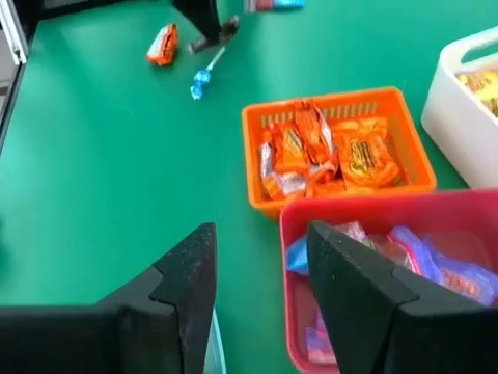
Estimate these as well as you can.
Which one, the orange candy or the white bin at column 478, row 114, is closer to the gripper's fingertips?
white bin
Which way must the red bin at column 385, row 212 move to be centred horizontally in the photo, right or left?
left
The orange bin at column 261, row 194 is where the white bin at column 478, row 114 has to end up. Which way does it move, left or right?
left
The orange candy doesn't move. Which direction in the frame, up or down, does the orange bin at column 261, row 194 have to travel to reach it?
up
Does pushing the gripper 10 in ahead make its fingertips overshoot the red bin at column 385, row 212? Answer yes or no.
yes
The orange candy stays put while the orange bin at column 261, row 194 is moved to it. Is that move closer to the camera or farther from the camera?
farther
